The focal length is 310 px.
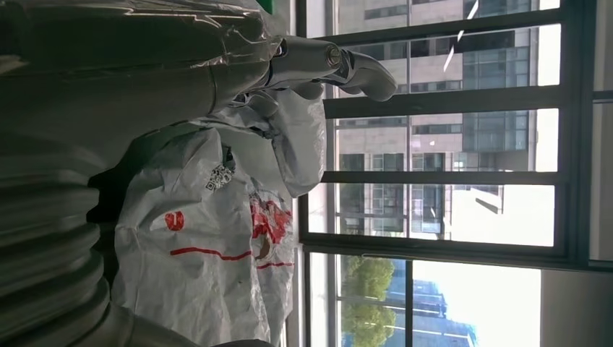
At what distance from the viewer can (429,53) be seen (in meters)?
2.70

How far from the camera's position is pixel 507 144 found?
8.321ft

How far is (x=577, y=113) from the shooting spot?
2.30m

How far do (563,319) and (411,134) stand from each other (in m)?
1.83

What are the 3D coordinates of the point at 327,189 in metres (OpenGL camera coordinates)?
(0.207, -0.153, -3.133)

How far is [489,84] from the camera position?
253.2 cm

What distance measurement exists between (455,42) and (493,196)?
1.33 metres

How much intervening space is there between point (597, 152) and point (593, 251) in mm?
740

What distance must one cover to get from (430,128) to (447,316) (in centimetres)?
169.1

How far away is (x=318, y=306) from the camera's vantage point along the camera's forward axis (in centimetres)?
321.8

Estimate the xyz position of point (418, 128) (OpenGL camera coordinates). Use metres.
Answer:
(0.990, 0.411, -2.788)

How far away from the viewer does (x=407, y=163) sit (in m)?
2.83

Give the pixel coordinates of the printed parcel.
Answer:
(209, 246)

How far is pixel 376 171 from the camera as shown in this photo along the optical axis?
9.581ft

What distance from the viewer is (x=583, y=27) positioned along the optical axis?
227.4 centimetres
